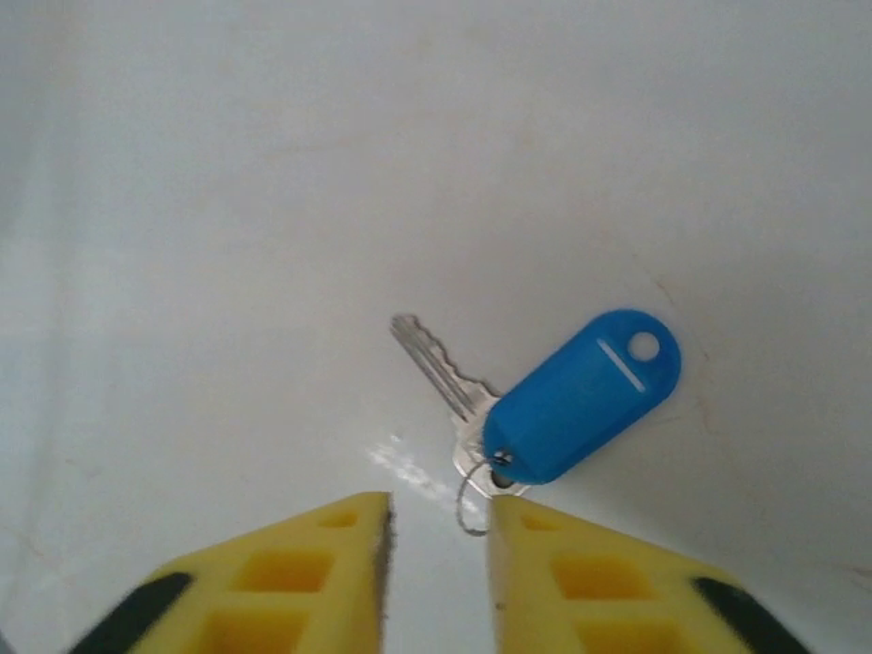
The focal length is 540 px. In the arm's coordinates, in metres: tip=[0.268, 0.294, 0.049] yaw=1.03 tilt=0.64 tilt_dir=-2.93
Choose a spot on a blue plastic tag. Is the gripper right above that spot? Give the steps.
Blue plastic tag: pixel (616, 368)
Spot straight below the gripper: (504, 472)
Gap right in the image ≈ 0.025 m
Gap up in the image ≈ 0.025 m
Image right, in the arm's axes = (cos(yaw), sin(yaw)) = (cos(1.03), sin(1.03)) = (0.515, 0.857)
Image up, in the arm's axes = (-sin(yaw), cos(yaw)) = (-0.857, 0.515)
Move = gap right × image right + gap up × image up = 0.025 × (0.515, 0.857) + 0.025 × (-0.857, 0.515) = (-0.009, 0.034) m
Target = tip + move = (0.268, 0.294) + (-0.009, 0.034) = (0.259, 0.328) m
Length of the move = √((-0.009)² + 0.034²) = 0.035 m
Lined up (within 0.02 m)? 0.035 ≥ 0.02, so no
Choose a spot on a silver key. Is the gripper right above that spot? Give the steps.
Silver key: pixel (470, 398)
Spot straight below the gripper: (504, 472)
Gap right in the image ≈ -0.010 m
Gap up in the image ≈ 0.015 m
Image right, in the arm's axes = (cos(yaw), sin(yaw)) = (cos(1.03), sin(1.03)) = (0.515, 0.857)
Image up, in the arm's axes = (-sin(yaw), cos(yaw)) = (-0.857, 0.515)
Move = gap right × image right + gap up × image up = -0.010 × (0.515, 0.857) + 0.015 × (-0.857, 0.515) = (-0.018, -0.001) m
Target = tip + move = (0.268, 0.294) + (-0.018, -0.001) = (0.250, 0.293) m
Length of the move = √((-0.018)² + (-0.001)²) = 0.018 m
Lined up (within 0.02 m)? 0.018 < 0.02, so yes
